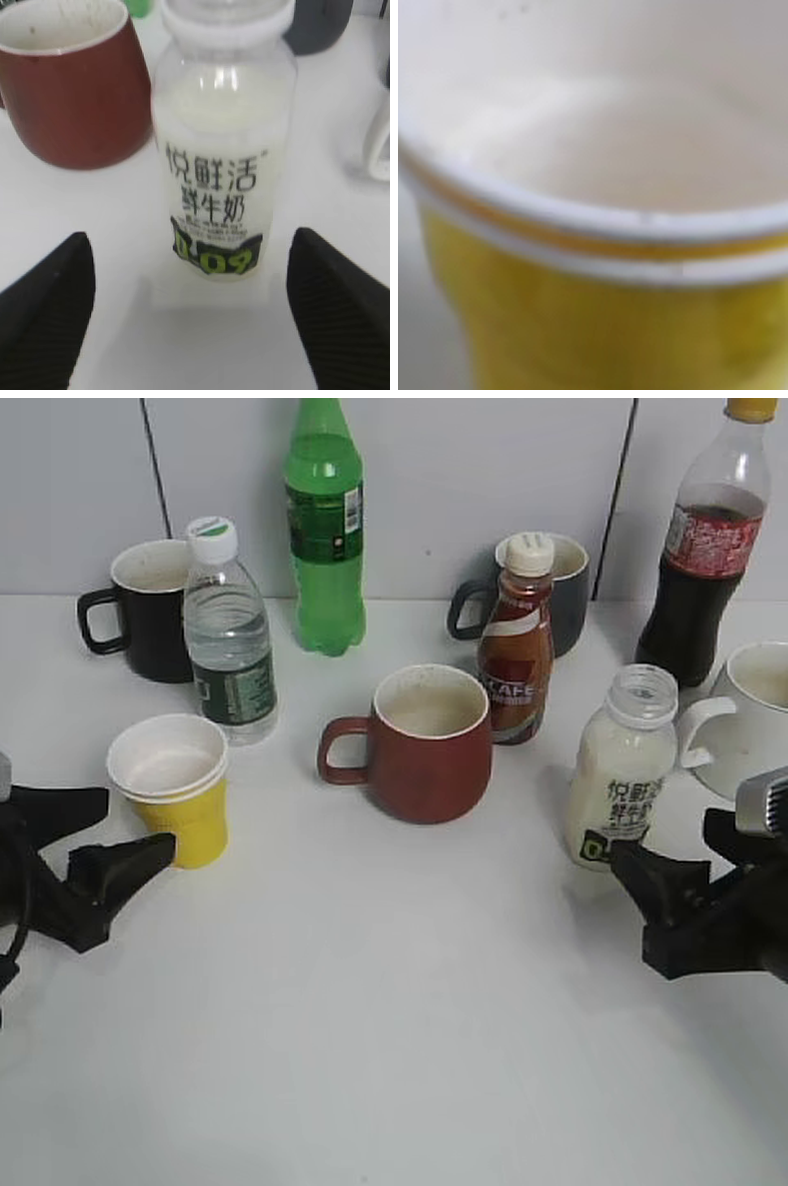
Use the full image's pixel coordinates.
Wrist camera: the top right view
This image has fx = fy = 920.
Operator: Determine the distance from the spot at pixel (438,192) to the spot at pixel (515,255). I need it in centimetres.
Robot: 1.1 cm
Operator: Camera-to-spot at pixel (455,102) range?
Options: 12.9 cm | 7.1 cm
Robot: 12.9 cm
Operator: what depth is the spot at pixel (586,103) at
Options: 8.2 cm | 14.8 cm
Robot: 14.8 cm
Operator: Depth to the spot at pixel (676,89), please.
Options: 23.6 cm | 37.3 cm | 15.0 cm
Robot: 15.0 cm
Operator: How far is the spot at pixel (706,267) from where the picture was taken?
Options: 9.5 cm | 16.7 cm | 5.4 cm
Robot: 9.5 cm
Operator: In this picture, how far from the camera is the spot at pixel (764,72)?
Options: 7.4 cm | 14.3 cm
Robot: 14.3 cm
